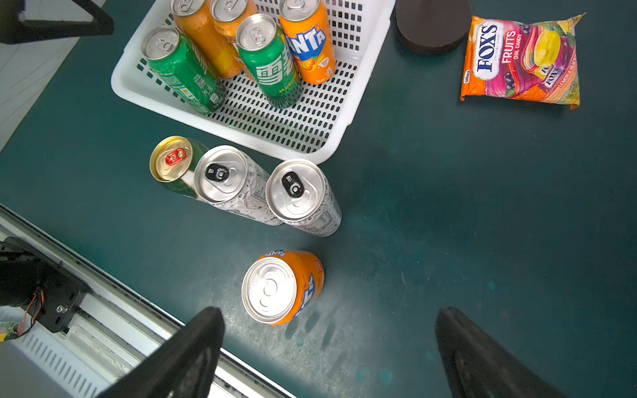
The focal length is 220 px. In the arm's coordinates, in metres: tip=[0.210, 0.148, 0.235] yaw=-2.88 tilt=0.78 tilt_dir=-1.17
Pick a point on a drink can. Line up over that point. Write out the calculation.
Drink can: at (284, 279)
Where the gripper would land: (347, 286)
Offset right in the image ≈ -0.054 m
Offset up in the image ≈ 0.011 m
Image right, in the arm's axes = (cos(yaw), sin(yaw)) = (cos(-2.88), sin(-2.88)) = (-0.966, -0.259)
Image up, in the arm's axes = (-sin(yaw), cos(yaw)) = (0.259, -0.966)
Move = offset right × image right + offset up × image up = -0.054 × (-0.966, -0.259) + 0.011 × (0.259, -0.966) = (0.055, 0.003) m
Target = tip + move = (0.210, 0.148) + (0.055, 0.003) = (0.265, 0.151) m
Length of the move = √(0.055² + 0.003²) = 0.055 m
Already lined up (within 0.02 m)? 0.055 ≥ 0.02, so no
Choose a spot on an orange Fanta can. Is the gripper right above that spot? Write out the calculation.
Orange Fanta can: at (304, 14)
Where the gripper would land: (347, 286)
Offset right in the image ≈ -0.043 m
Offset up in the image ≈ 0.308 m
Image right, in the arm's axes = (cos(yaw), sin(yaw)) = (cos(-2.88), sin(-2.88)) = (-0.966, -0.259)
Image up, in the arm's axes = (-sin(yaw), cos(yaw)) = (0.259, -0.966)
Move = offset right × image right + offset up × image up = -0.043 × (-0.966, -0.259) + 0.308 × (0.259, -0.966) = (0.121, -0.286) m
Target = tip + move = (0.210, 0.148) + (0.121, -0.286) = (0.331, -0.138) m
Length of the move = √(0.121² + (-0.286)²) = 0.311 m
Lined up (within 0.02 m)? 0.311 ≥ 0.02, so no
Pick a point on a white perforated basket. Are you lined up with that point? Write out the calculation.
White perforated basket: at (302, 130)
Where the gripper would land: (347, 286)
Offset right in the image ≈ -0.071 m
Offset up in the image ≈ 0.231 m
Image right, in the arm's axes = (cos(yaw), sin(yaw)) = (cos(-2.88), sin(-2.88)) = (-0.966, -0.259)
Image up, in the arm's axes = (-sin(yaw), cos(yaw)) = (0.259, -0.966)
Move = offset right × image right + offset up × image up = -0.071 × (-0.966, -0.259) + 0.231 × (0.259, -0.966) = (0.128, -0.205) m
Target = tip + move = (0.210, 0.148) + (0.128, -0.205) = (0.338, -0.057) m
Length of the move = √(0.128² + (-0.205)²) = 0.242 m
Lined up (within 0.02 m)? 0.242 ≥ 0.02, so no
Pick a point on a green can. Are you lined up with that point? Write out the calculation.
Green can: at (176, 60)
Where the gripper would land: (347, 286)
Offset right in the image ≈ -0.223 m
Offset up in the image ≈ 0.274 m
Image right, in the arm's axes = (cos(yaw), sin(yaw)) = (cos(-2.88), sin(-2.88)) = (-0.966, -0.259)
Image up, in the arm's axes = (-sin(yaw), cos(yaw)) = (0.259, -0.966)
Move = offset right × image right + offset up × image up = -0.223 × (-0.966, -0.259) + 0.274 × (0.259, -0.966) = (0.286, -0.207) m
Target = tip + move = (0.210, 0.148) + (0.286, -0.207) = (0.496, -0.059) m
Length of the move = √(0.286² + (-0.207)²) = 0.353 m
Lined up (within 0.02 m)? 0.353 ≥ 0.02, so no
